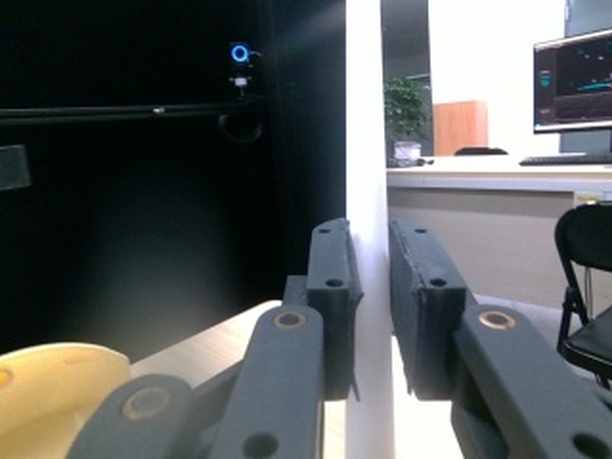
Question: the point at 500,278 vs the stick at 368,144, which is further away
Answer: The point at 500,278

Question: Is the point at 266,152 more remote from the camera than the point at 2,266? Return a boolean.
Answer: True

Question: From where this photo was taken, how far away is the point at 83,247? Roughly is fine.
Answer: 1.4 metres

